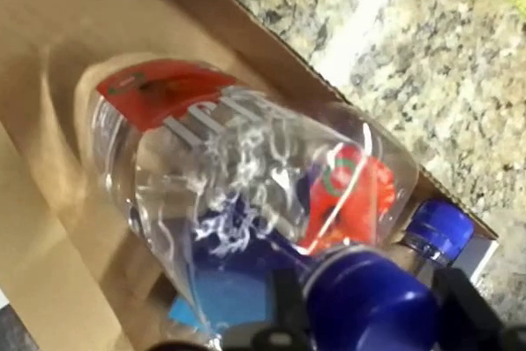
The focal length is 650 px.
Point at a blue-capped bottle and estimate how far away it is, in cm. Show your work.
Location: (373, 307)
Edges: (329, 253), (436, 329)
Span in the image = √((436 - 329)² + (329 - 253)²) = 131 px
Real span ≈ 3.1 cm
Depth = focal length × real span / span in the image = 650 × 3.1 / 131 = 15.4 cm
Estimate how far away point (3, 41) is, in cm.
27.0
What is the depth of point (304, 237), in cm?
17.8
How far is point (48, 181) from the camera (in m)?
0.287
